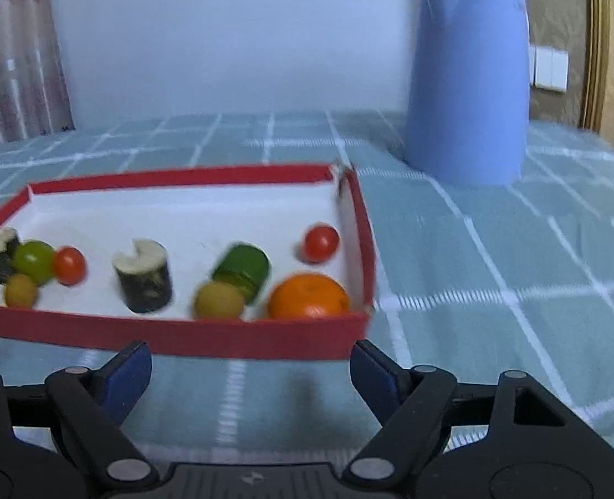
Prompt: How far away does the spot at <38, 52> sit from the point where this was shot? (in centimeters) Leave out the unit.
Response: 109.0

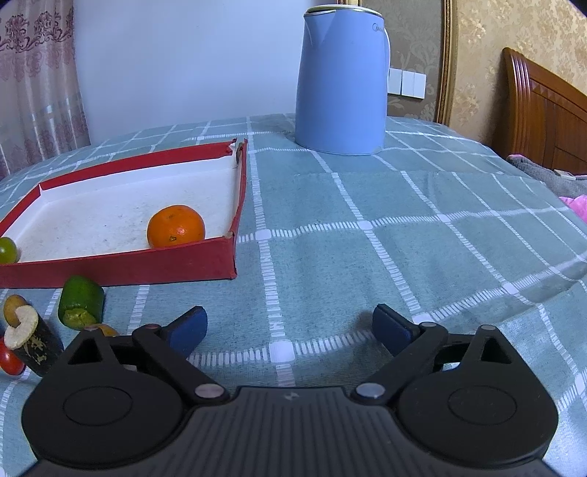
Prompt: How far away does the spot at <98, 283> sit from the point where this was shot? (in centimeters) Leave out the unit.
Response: 16.7

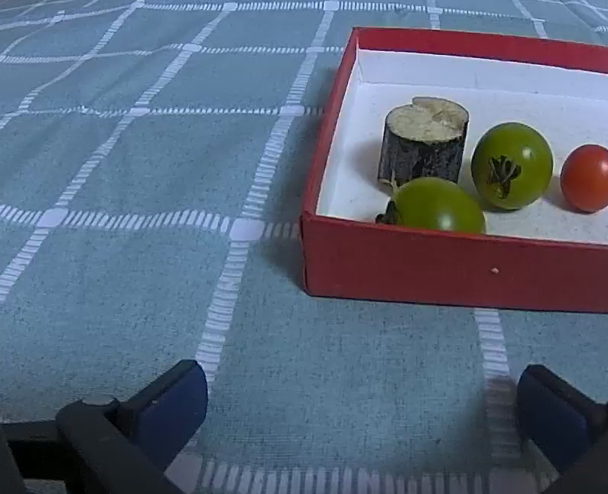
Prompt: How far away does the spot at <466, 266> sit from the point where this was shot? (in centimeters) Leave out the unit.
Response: 17.2

